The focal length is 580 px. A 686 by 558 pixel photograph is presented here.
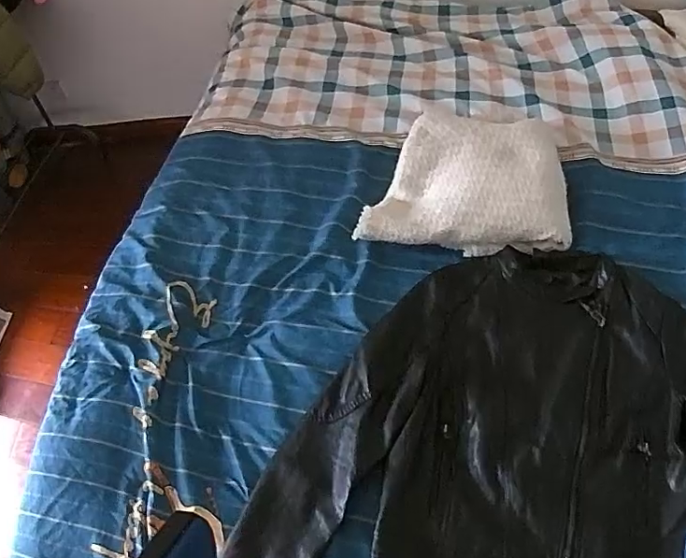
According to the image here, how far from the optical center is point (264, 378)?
2.593 feet

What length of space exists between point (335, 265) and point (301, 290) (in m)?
0.064

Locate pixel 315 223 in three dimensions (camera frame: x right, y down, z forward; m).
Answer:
(-0.046, -0.090, 0.926)

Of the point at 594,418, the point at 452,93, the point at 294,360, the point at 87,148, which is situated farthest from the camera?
the point at 87,148

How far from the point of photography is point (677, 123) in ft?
2.920

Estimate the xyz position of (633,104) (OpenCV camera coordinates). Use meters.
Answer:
(0.528, -0.347, 0.942)

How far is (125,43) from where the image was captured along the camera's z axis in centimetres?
161.3

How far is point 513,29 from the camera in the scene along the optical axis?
1.147 m

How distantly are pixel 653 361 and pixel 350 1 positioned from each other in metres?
1.081

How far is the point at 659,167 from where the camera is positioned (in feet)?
2.843

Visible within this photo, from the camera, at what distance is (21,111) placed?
6.243ft

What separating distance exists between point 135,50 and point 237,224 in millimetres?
1056

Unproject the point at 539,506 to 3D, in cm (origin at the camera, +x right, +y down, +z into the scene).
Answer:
(22.7, 26.8, 60.6)

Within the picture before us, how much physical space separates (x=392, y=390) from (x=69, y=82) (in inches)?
68.06

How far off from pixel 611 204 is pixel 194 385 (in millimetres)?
706

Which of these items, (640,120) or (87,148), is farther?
(87,148)

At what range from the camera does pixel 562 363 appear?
0.716 metres

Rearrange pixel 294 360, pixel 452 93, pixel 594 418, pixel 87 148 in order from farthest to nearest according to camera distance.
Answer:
pixel 87 148 → pixel 452 93 → pixel 294 360 → pixel 594 418

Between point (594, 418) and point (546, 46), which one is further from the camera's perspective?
point (546, 46)

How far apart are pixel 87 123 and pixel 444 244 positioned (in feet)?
5.452

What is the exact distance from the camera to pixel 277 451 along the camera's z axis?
2.351 feet

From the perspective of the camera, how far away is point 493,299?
787mm
